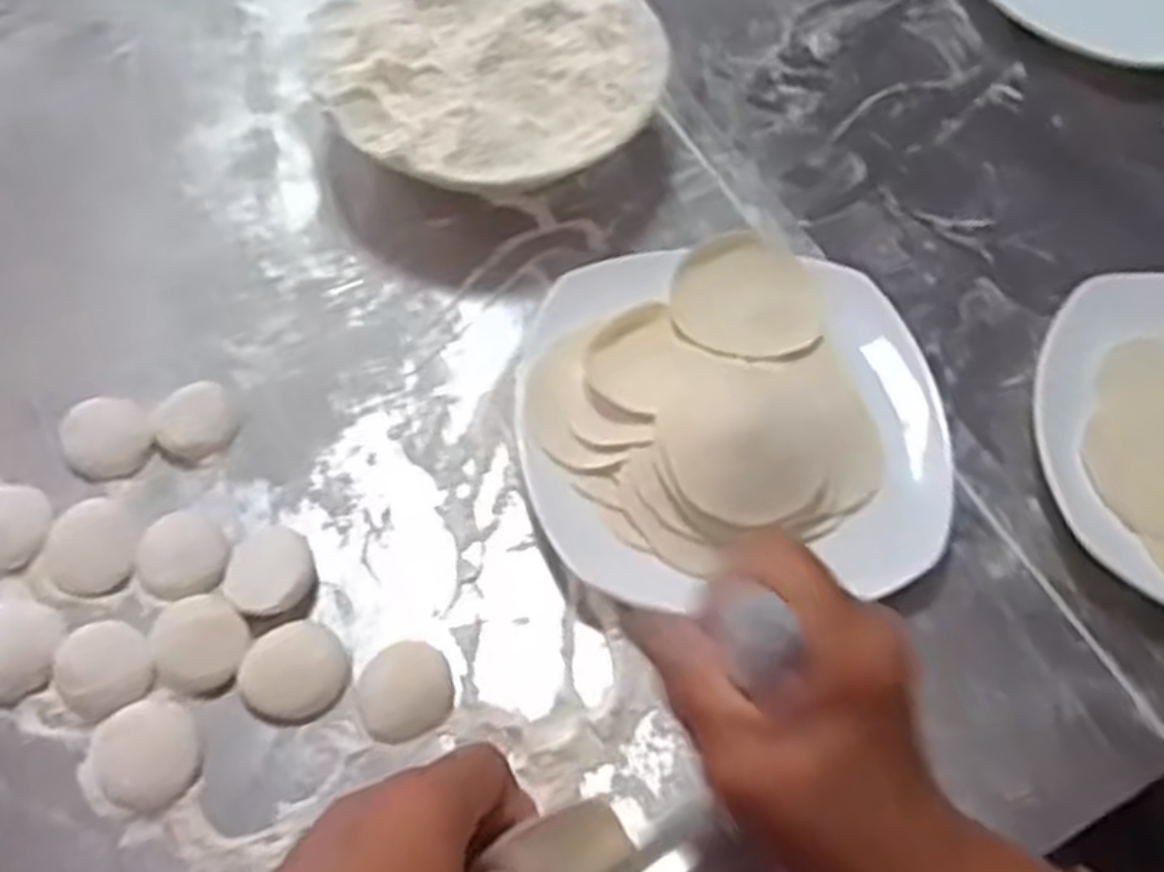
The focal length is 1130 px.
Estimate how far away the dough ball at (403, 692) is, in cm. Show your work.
Opposite edges: (405, 639), (405, 744)
Actual size ≈ 3.9 cm
Apparent size = 744 - 639 = 105 px
Distance = focal length · actual size / apparent size = 1130 · 3.9 / 105 = 42.0 cm
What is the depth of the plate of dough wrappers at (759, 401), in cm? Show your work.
Opposite edges: (511, 428), (949, 428)
Actual size ≈ 18.9 cm
Apparent size = 949 - 511 = 438 px
Distance = focal length · actual size / apparent size = 1130 · 18.9 / 438 = 48.8 cm
